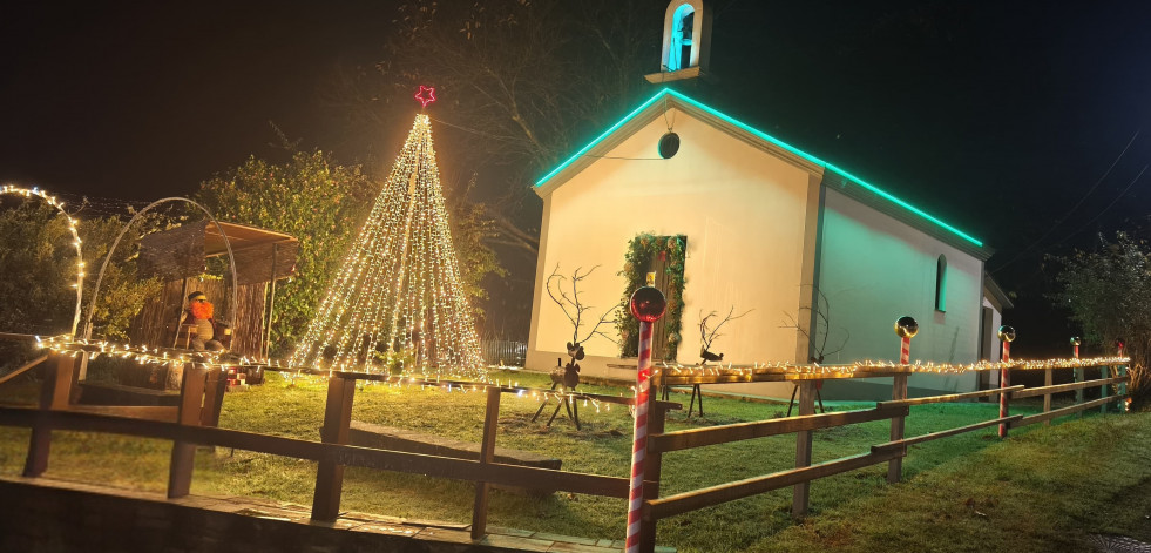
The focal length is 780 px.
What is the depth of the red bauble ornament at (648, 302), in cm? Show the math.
Edge pixels: (629, 304), (667, 304)
True size ≈ 21.6 cm
Size in the image = 667 − 629 = 38 px
Distance from the camera = focal length × true size ÷ size in the image = 780 × 21.6 ÷ 38 = 443.4 cm
